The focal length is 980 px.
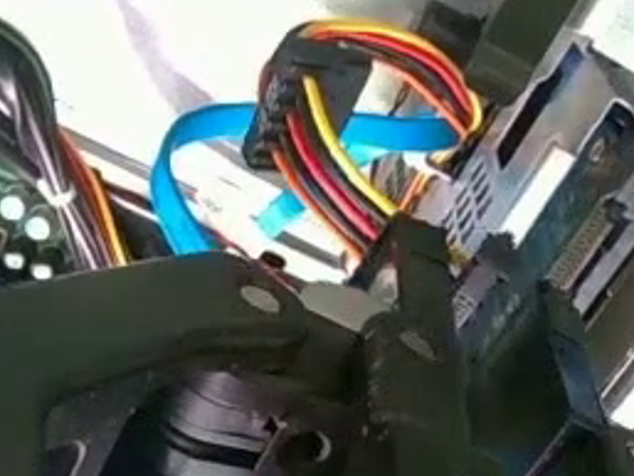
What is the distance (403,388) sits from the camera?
107 mm

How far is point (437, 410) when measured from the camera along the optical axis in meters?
0.10

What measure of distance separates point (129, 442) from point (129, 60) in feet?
0.77

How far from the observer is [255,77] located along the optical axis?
0.32m

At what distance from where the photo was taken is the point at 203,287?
0.11m

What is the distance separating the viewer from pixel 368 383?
0.11m

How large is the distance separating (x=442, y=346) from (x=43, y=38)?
23.5 cm

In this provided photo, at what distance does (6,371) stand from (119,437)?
2.1 centimetres

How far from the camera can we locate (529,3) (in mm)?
136

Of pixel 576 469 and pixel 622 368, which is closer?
pixel 576 469

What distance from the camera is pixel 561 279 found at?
0.567 feet

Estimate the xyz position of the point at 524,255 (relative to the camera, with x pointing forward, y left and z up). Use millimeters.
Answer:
(172, -37, -3)

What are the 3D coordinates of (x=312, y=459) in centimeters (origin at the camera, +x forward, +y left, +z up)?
(10.9, 0.1, -2.5)

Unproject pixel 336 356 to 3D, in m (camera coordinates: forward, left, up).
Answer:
(0.115, -0.002, -0.014)

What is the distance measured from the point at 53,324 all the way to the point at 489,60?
75 mm

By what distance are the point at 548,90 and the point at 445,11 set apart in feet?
0.32

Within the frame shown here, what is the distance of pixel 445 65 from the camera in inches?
7.98

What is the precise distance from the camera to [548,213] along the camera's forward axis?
0.572 feet
